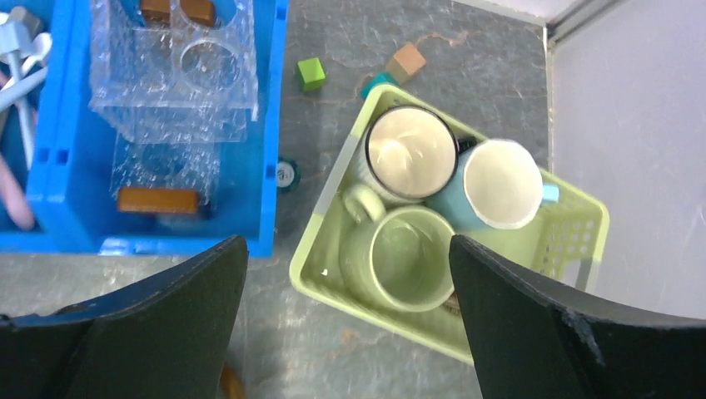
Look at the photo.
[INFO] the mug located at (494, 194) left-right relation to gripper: Right
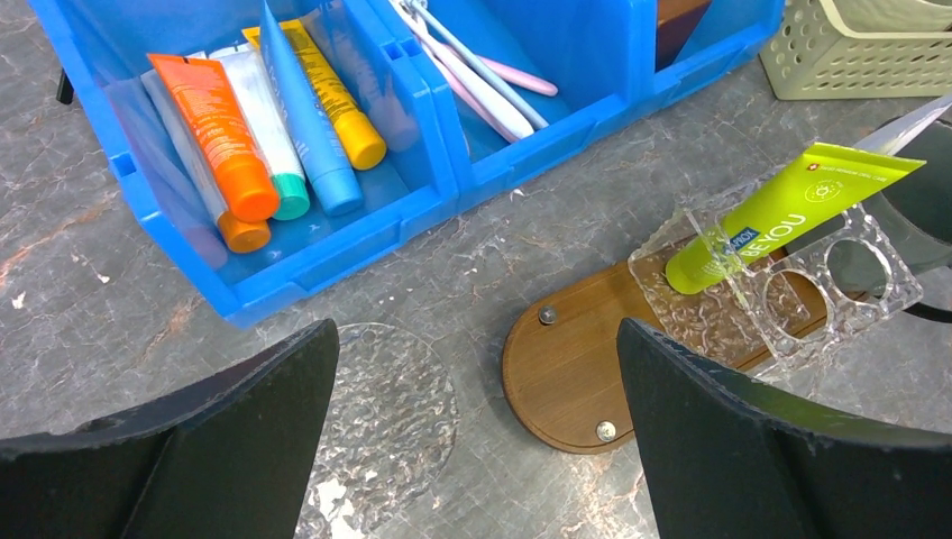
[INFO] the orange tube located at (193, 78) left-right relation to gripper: Left
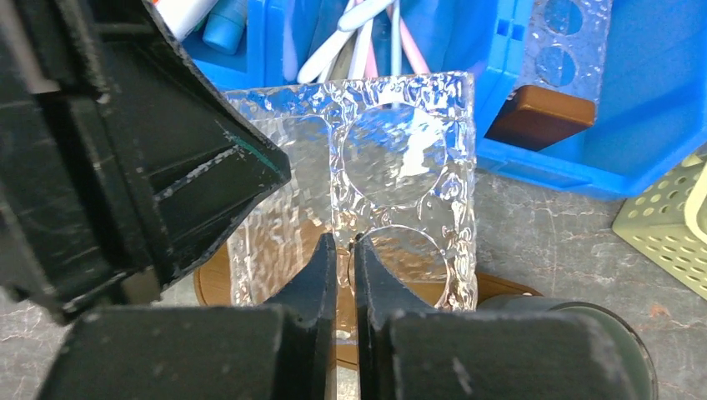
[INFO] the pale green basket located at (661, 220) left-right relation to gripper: Right
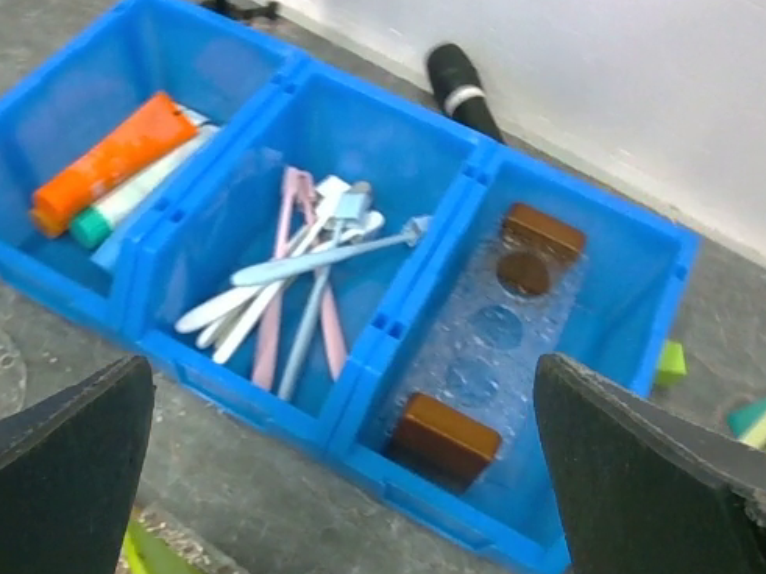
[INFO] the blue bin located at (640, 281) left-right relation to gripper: Right
